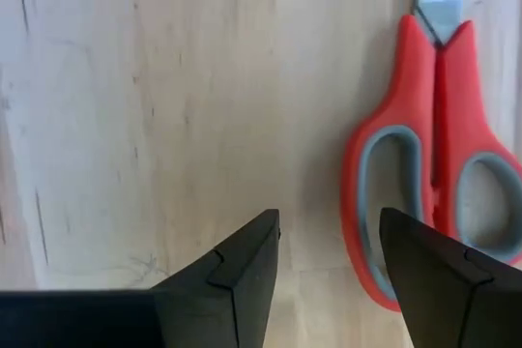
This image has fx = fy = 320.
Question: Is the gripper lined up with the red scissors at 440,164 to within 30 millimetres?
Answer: no

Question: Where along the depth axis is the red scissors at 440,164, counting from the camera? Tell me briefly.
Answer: 112 millimetres.

